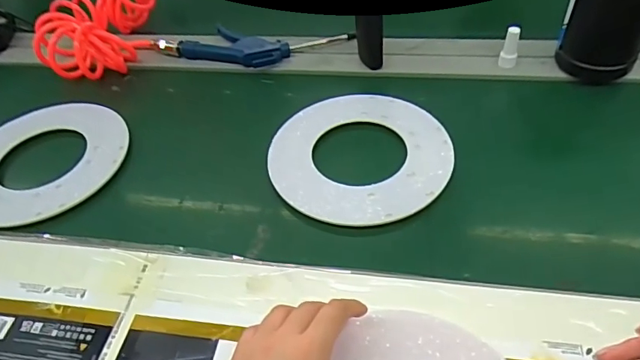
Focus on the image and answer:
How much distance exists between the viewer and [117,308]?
1.335ft

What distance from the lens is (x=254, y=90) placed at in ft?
2.08

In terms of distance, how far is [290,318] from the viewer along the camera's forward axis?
326 mm

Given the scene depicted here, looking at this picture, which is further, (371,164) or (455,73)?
(455,73)

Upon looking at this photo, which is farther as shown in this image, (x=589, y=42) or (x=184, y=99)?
(x=184, y=99)

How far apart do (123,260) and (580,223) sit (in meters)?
0.60

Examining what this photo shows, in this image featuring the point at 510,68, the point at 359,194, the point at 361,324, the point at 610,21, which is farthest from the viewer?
the point at 510,68

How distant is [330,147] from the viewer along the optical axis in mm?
545

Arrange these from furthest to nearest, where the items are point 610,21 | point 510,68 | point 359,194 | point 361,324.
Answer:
point 510,68 → point 610,21 → point 359,194 → point 361,324

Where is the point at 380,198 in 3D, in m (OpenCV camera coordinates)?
(0.059, 0.018, 0.468)

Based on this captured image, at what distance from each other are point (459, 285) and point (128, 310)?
28.2 cm

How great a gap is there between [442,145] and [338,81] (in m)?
0.18

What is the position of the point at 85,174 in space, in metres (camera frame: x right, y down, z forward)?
(-0.254, -0.006, 0.519)

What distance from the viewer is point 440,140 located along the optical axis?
20.19 inches

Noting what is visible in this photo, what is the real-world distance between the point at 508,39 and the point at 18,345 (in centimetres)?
60.0

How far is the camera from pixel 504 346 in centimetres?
35.8

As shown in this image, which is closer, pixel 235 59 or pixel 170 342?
pixel 170 342

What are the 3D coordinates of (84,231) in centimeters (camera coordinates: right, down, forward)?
(-24.4, 5.3, 49.6)

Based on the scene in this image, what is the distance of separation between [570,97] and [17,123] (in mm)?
673

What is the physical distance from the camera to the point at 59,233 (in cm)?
48.7

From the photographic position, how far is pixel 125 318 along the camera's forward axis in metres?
0.40

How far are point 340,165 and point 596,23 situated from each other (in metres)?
0.33

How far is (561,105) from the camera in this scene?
607 millimetres
